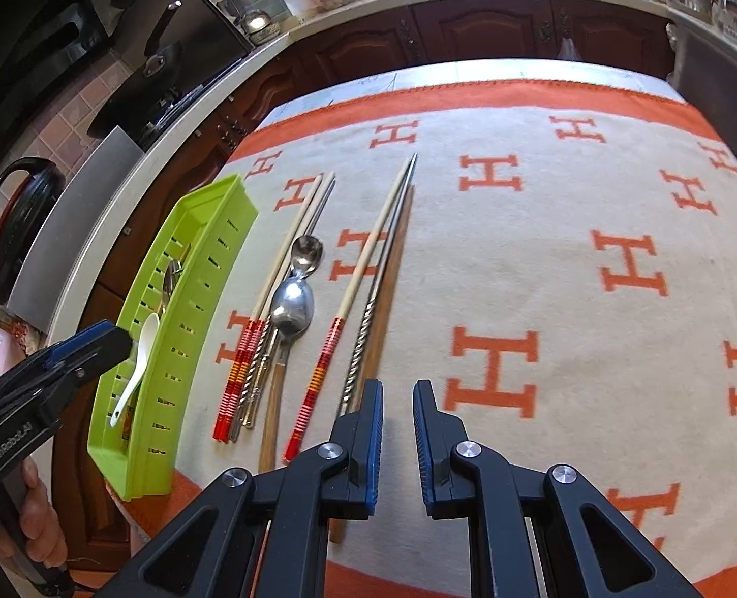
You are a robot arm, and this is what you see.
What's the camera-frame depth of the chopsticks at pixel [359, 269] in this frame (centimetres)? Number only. 20.5
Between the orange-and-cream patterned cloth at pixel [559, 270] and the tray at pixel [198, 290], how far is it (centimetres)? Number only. 26.4
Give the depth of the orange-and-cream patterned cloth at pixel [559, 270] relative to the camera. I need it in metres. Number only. 0.156
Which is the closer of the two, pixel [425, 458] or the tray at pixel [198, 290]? pixel [425, 458]
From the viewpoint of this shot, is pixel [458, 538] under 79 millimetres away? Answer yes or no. No
